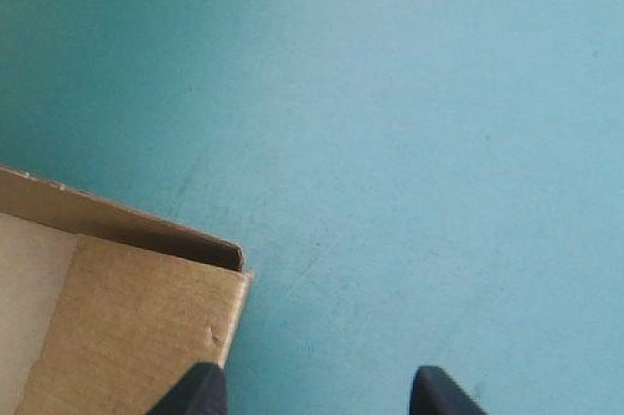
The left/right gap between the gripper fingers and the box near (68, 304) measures 12 cm left.
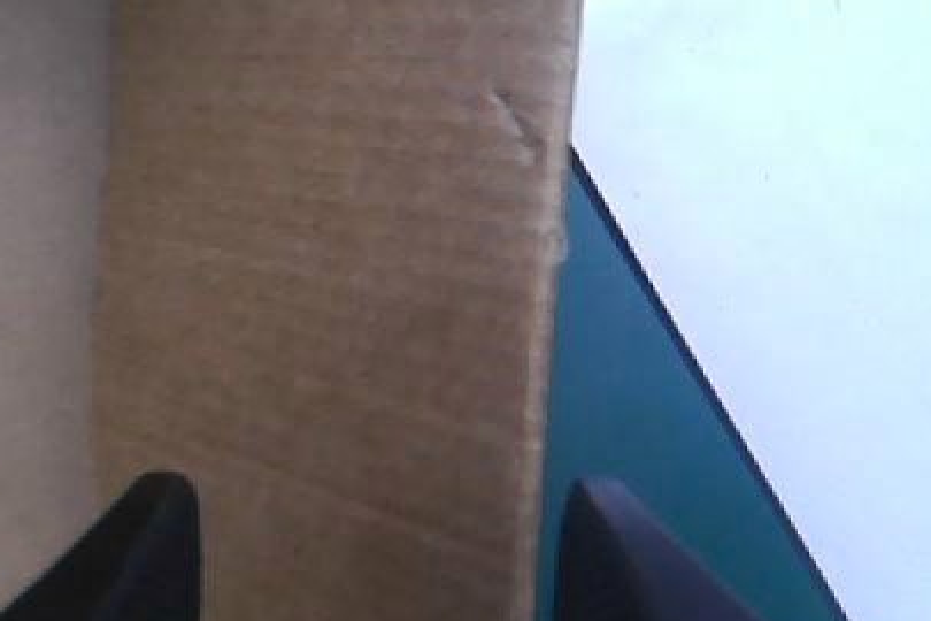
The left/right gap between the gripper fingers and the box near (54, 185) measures 7 cm left.
